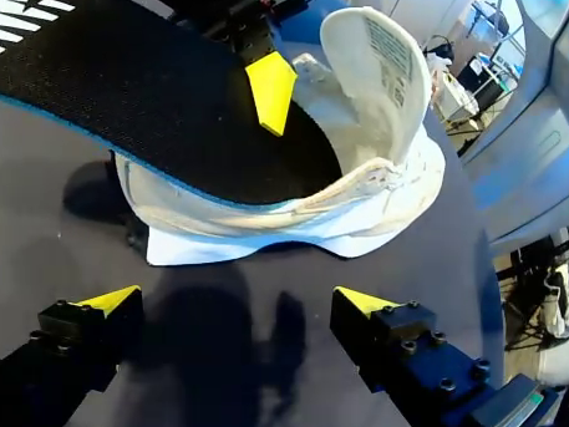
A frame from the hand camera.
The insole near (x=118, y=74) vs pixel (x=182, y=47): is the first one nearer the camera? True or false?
true
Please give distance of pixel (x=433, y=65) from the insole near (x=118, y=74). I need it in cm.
around 248.6 cm
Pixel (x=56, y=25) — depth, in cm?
around 4.0 cm
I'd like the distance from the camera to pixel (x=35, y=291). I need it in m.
around 0.130 m
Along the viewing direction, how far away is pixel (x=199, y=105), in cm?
around 8.9 cm
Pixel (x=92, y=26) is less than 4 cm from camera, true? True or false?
false
